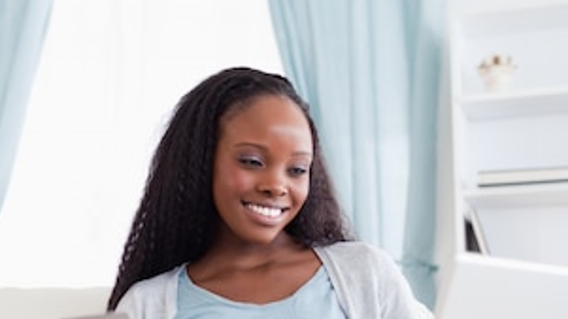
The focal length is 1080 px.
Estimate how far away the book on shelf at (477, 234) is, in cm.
295.4
